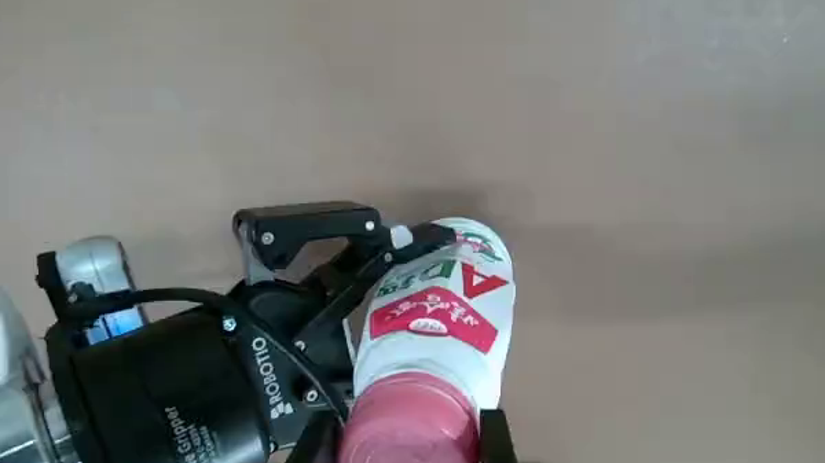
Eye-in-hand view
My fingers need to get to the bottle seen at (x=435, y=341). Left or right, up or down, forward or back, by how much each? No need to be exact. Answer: Right 0in, up 1in, forward 1in.
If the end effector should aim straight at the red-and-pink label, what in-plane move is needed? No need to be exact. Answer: Right 0in, up 1in.
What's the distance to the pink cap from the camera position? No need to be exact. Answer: 6in.
